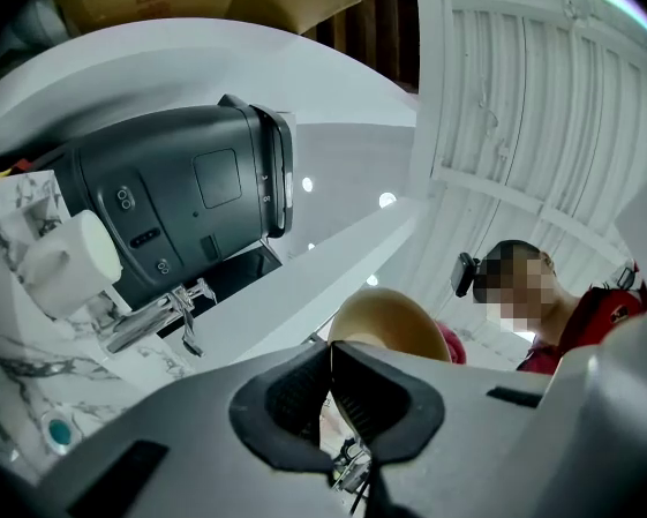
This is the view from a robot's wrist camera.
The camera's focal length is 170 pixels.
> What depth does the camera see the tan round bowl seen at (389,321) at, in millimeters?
Approx. 144 mm
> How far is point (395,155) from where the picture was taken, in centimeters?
Approx. 226.2 cm
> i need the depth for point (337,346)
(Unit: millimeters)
Approx. 98 mm
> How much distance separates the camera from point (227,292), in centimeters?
Approx. 77.6 cm
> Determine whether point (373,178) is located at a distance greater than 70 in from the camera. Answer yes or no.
Yes
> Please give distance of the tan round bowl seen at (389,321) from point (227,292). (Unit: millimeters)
Approx. 826 mm
